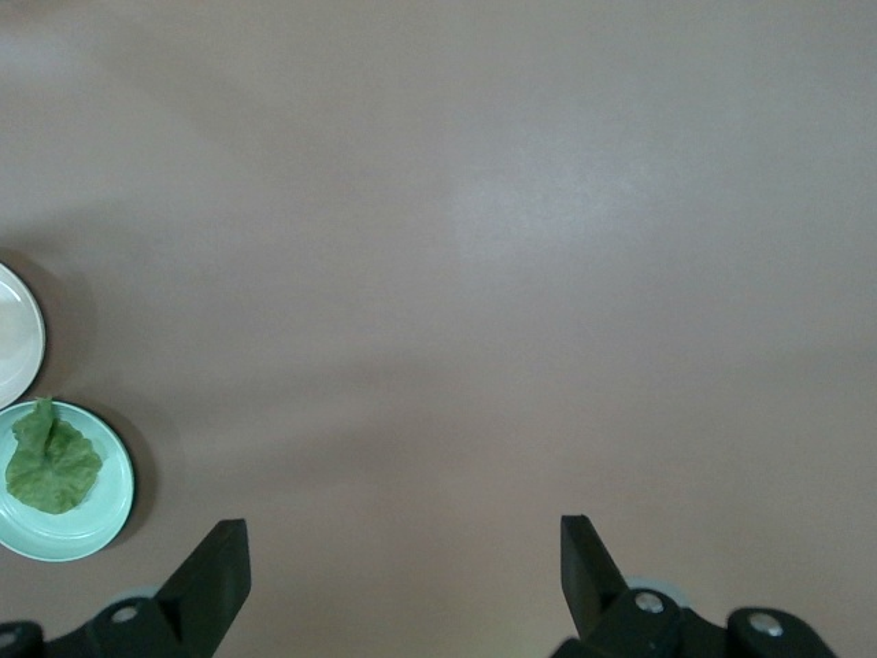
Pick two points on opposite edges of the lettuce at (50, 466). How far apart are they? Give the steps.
Actual size ≈ 11.3 cm
Opposite edges: (13, 429), (83, 499)
Apparent size = √((83 − 13)² + (499 − 429)²) = 99 px
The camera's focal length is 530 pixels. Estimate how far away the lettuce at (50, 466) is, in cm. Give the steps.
Depth = focal length × actual size ÷ apparent size = 530 × 11.3 ÷ 99 = 60.5 cm
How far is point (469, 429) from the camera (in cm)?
62.8
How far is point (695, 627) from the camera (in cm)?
10.2
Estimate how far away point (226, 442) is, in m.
0.636
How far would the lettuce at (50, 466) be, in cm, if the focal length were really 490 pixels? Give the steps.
Depth = focal length × actual size ÷ apparent size = 490 × 11.3 ÷ 99 = 55.9 cm
